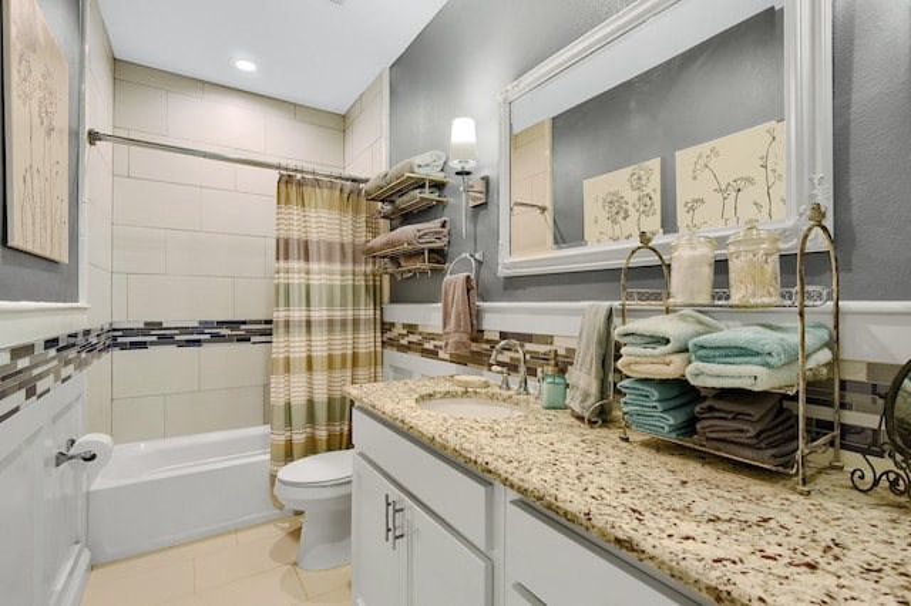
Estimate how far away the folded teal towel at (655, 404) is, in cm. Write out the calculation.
Edge pixels: (622, 404), (700, 397)
Actual size ≈ 16.4 cm
Size in the image = √((700 - 622)² + (404 - 397)²) = 78 px
Focal length ≈ 440 px
Distance = focal length × actual size / size in the image = 440 × 16.4 / 78 = 92.5 cm
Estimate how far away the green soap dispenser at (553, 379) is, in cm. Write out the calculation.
Edge pixels: (553, 348), (553, 409)
Actual size ≈ 18.2 cm
Size in the image = 409 - 348 = 61 px
Distance = focal length × actual size / size in the image = 440 × 18.2 / 61 = 131.3 cm
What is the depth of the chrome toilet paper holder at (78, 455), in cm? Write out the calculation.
Edge pixels: (54, 459), (97, 453)
Actual size ≈ 15.0 cm
Size in the image = √((97 - 54)² + (459 - 453)²) = 43 px
Distance = focal length × actual size / size in the image = 440 × 15.0 / 43 = 153.5 cm
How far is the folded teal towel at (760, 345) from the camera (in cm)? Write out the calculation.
Edge pixels: (688, 347), (830, 343)
Actual size ≈ 25.3 cm
Size in the image = √((830 - 688)² + (347 - 343)²) = 142 px
Distance = focal length × actual size / size in the image = 440 × 25.3 / 142 = 78.4 cm
